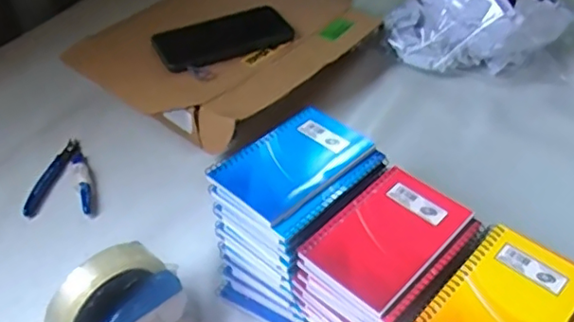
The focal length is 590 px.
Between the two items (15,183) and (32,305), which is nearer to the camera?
(32,305)

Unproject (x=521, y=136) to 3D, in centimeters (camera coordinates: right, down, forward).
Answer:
(28.8, -3.0, 72.2)

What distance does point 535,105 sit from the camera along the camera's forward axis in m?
0.76

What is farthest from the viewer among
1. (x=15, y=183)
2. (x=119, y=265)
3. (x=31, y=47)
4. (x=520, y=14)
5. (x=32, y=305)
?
(x=31, y=47)

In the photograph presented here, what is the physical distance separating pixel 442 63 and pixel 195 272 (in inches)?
17.01

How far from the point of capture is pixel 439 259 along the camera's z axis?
0.46 m

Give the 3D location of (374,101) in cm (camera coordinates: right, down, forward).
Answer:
(11.5, -7.7, 77.0)

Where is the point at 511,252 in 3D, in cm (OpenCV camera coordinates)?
(17.6, 7.2, 46.0)

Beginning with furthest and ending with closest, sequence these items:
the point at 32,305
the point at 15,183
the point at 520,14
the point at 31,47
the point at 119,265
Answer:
the point at 31,47, the point at 520,14, the point at 15,183, the point at 32,305, the point at 119,265

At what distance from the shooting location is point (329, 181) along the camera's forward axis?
19.72 inches

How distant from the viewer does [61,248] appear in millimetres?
591

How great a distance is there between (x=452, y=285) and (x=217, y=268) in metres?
0.23

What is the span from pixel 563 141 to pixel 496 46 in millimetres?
152

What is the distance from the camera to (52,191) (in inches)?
25.41

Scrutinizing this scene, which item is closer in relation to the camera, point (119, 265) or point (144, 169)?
point (119, 265)

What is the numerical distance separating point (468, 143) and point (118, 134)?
1.392 feet

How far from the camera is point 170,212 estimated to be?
627 mm

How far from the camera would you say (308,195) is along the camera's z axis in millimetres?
491

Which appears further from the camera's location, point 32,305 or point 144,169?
point 144,169

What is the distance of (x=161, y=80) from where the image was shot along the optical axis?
0.71 m

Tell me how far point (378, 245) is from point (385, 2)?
661 millimetres

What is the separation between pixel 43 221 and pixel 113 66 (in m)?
0.22

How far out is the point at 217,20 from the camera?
76.9cm
